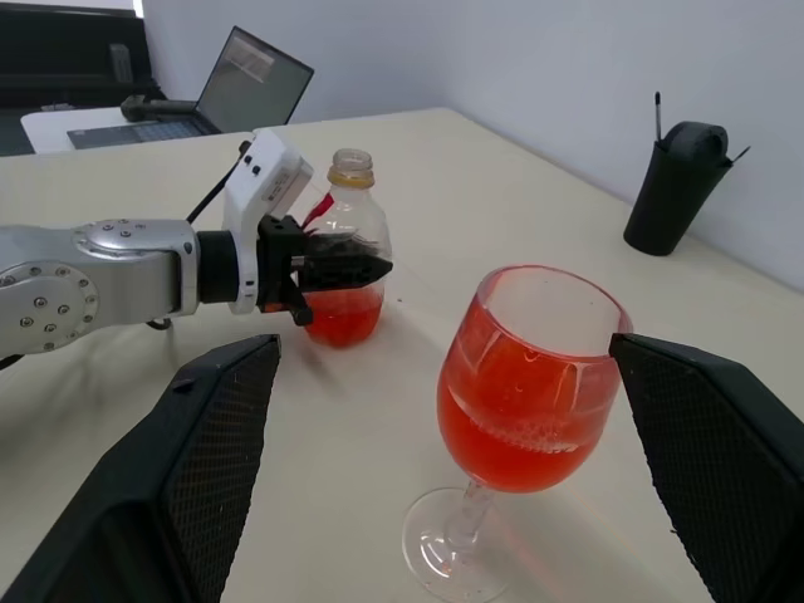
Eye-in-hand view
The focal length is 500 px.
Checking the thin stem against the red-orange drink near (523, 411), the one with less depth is the red-orange drink.
